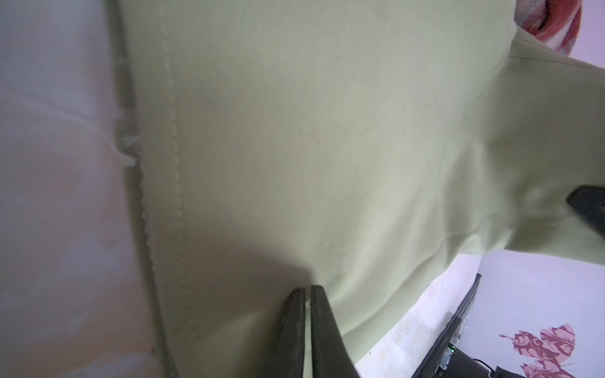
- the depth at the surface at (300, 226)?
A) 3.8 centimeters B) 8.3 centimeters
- B
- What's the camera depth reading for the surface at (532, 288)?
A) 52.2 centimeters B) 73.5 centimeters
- A
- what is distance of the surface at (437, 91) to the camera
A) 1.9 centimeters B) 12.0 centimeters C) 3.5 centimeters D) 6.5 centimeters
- B
